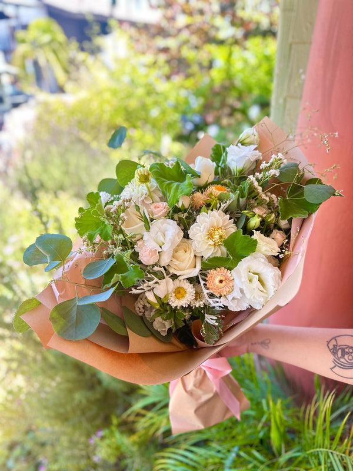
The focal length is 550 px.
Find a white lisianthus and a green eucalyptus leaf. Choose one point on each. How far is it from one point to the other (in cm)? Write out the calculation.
White lisianthus: pixel (253, 282), depth ≈ 72.5 cm
Green eucalyptus leaf: pixel (75, 319), depth ≈ 72.8 cm
Difference across the image ≈ 24.3 cm
Depth difference = 72.8 - 72.5 = 0.3 cm
Straight-line distance = √(difference across the image² + depth difference²) = √(24.3² + 0.3²) = 24.3 cm
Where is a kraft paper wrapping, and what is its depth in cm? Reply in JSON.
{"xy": [175, 353], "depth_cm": 83.5}
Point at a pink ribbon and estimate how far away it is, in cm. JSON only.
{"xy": [219, 383], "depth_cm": 98.8}
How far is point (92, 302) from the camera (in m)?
0.732
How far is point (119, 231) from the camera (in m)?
0.781
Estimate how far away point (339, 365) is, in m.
0.859
